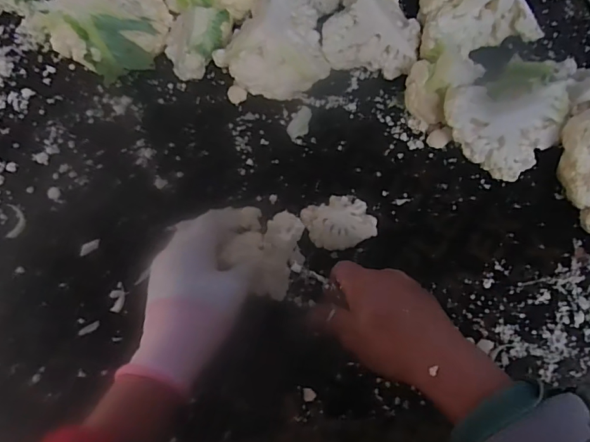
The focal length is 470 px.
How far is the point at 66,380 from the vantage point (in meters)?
0.418

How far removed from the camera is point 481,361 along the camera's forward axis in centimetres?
28.8

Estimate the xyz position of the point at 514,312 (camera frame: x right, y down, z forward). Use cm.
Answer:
(20.3, 8.5, 41.5)

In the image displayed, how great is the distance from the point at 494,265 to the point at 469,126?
13.3 cm

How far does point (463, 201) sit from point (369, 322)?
7.80 inches

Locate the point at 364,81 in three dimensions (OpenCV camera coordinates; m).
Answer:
(0.077, -0.153, 0.507)

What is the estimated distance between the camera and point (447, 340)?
0.294 metres

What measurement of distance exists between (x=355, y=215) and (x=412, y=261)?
0.070 m

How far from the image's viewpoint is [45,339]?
0.428 metres

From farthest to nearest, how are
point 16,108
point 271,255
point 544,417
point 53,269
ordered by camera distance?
1. point 16,108
2. point 53,269
3. point 271,255
4. point 544,417

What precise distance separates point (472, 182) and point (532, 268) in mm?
102

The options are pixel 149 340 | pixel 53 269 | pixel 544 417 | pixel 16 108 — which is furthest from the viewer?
pixel 16 108

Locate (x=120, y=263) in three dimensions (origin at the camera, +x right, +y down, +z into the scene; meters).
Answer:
(-0.161, 0.040, 0.451)

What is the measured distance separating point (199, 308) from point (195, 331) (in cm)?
1.6

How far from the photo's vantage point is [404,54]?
1.532 feet

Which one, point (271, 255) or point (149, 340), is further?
point (271, 255)

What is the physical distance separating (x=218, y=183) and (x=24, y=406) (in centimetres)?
25.1

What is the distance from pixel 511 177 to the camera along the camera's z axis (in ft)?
1.421

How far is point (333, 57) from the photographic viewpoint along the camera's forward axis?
1.581ft

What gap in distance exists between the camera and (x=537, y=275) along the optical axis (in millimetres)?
424

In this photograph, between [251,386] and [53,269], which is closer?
[251,386]

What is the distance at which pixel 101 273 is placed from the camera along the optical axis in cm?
44.9

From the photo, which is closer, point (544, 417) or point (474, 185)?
point (544, 417)
